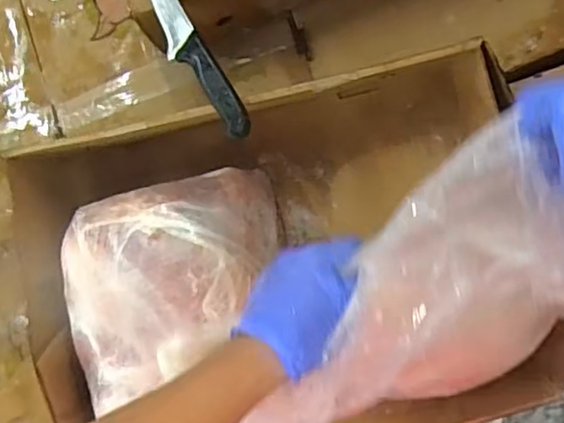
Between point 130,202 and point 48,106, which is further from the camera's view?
point 48,106

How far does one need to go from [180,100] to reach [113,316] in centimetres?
32.0

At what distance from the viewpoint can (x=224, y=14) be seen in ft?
2.68

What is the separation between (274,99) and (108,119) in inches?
12.74

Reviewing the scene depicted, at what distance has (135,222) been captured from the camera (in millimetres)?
749

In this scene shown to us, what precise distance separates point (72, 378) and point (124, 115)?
379mm

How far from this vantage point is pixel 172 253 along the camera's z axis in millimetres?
743

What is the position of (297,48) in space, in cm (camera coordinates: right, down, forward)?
(2.2, -23.8, 90.0)

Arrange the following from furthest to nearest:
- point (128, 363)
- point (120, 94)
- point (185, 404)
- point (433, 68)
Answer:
point (120, 94) > point (433, 68) > point (128, 363) > point (185, 404)

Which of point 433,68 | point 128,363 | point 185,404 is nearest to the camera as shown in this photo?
point 185,404

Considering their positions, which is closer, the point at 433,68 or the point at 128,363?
the point at 128,363

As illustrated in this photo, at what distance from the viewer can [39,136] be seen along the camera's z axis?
97.4 cm

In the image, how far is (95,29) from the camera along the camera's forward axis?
3.019ft

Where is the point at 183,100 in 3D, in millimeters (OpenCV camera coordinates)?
(-141, -159, 881)

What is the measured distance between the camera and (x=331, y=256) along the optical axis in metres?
0.46

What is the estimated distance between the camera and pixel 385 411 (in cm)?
76.7

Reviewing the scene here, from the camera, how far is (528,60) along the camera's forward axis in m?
0.88

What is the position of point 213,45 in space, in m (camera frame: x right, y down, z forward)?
(-0.102, -0.249, 0.916)

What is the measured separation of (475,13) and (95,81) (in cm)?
55.8

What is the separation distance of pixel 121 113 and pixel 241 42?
0.21 meters

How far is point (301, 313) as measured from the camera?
1.455 feet

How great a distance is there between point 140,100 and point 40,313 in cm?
33.1

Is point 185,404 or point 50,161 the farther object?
point 50,161
